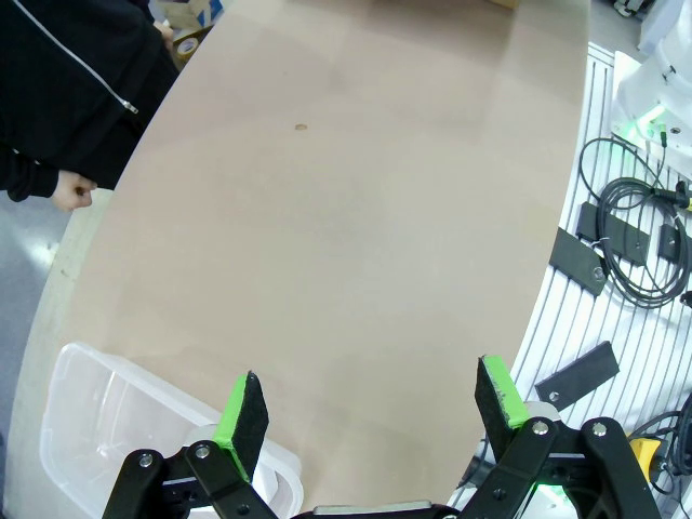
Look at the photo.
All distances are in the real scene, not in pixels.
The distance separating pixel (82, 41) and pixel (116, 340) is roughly 45.8 cm.
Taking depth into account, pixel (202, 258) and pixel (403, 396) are 30.0 cm apart.
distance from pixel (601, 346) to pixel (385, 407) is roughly 38.4 cm
